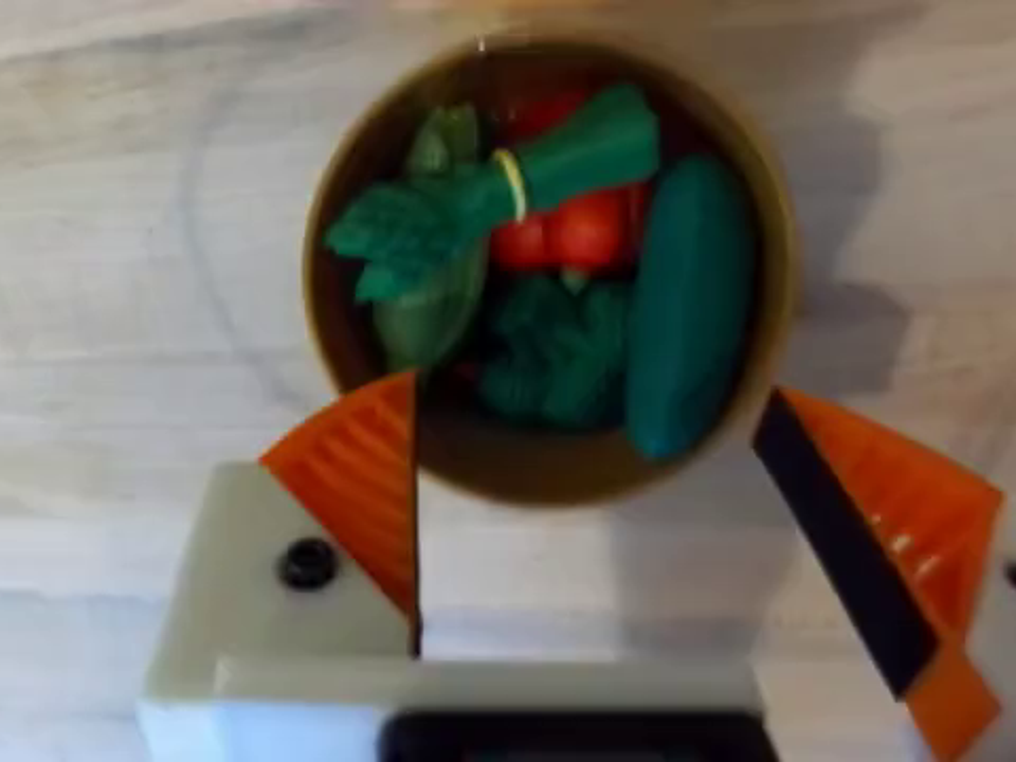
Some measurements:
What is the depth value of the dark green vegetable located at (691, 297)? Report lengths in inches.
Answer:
roughly 8.4 in
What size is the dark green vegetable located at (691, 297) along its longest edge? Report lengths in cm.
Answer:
roughly 8.5 cm
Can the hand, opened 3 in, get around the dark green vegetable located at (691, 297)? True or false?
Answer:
true
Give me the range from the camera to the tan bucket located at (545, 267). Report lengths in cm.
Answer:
roughly 24.9 cm
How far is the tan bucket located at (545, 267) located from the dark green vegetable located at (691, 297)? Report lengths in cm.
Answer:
roughly 5.1 cm
